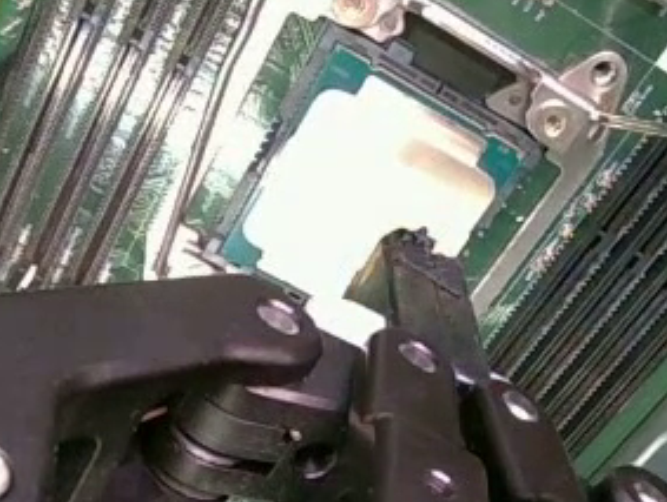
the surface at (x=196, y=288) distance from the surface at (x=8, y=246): 4in.
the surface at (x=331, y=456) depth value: 5in.
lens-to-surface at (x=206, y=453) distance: 4in.
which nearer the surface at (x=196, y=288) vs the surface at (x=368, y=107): The surface at (x=196, y=288).
